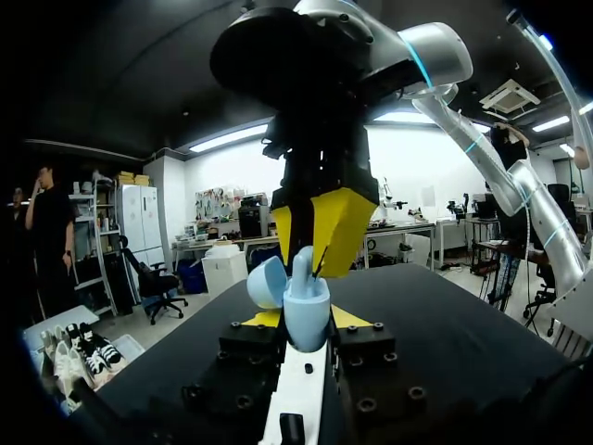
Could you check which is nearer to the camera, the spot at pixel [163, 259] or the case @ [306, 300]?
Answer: It looks like the case @ [306, 300] is nearer.
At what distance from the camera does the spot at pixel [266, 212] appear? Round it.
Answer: Close to 10 feet.
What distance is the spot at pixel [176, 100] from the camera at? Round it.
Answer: 7 feet or so.
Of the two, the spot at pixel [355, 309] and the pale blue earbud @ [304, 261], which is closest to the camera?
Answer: It's the pale blue earbud @ [304, 261].
